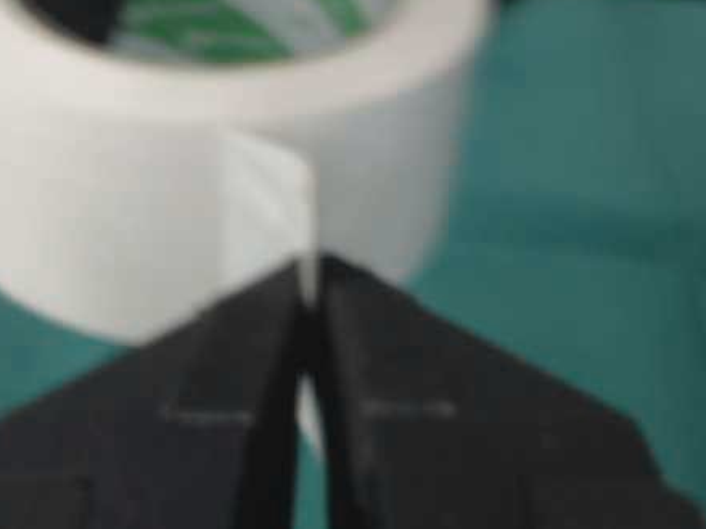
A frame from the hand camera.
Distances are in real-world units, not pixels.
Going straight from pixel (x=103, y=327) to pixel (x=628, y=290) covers 12 in.
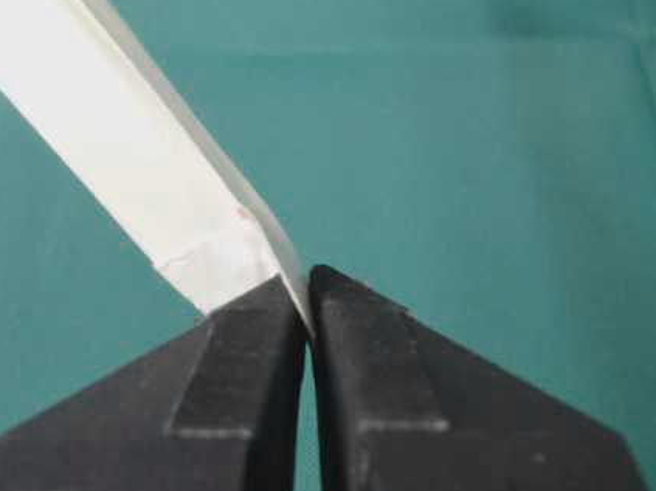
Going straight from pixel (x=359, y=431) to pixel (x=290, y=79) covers 11 in.
